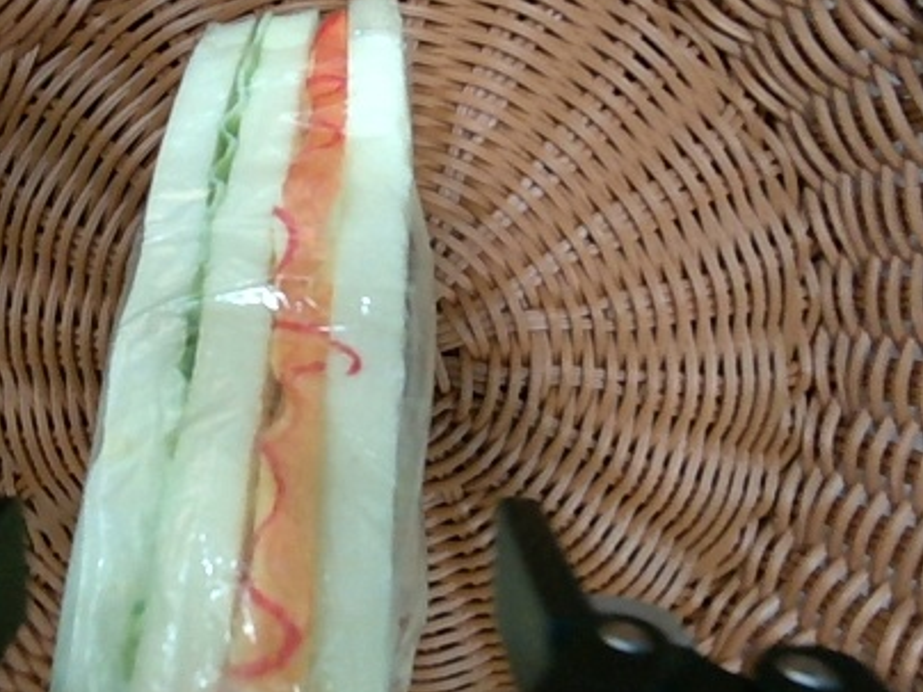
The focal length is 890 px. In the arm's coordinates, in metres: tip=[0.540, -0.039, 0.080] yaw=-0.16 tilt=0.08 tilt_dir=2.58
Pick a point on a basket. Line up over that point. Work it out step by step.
Basket: pixel (734, 69)
Where the gripper would land: (267, 519)
Offset right in the picture ≈ 0.102 m
Offset up in the picture ≈ 0.083 m
Picture right, in the arm's axes = (cos(yaw), sin(yaw)) = (cos(-0.16), sin(-0.16)) = (0.987, -0.159)
Picture up, in the arm's axes = (-sin(yaw), cos(yaw)) = (0.159, 0.987)
Move = offset right × picture right + offset up × picture up = 0.102 × (0.987, -0.159) + 0.083 × (0.159, 0.987) = (0.114, 0.066) m
Goal = tip + move = (0.540, -0.039) + (0.114, 0.066) = (0.654, 0.027) m
Length of the move = √(0.114² + 0.066²) = 0.132 m
Lined up before the move (within 0.02 m)? 0.132 ≥ 0.02, so no
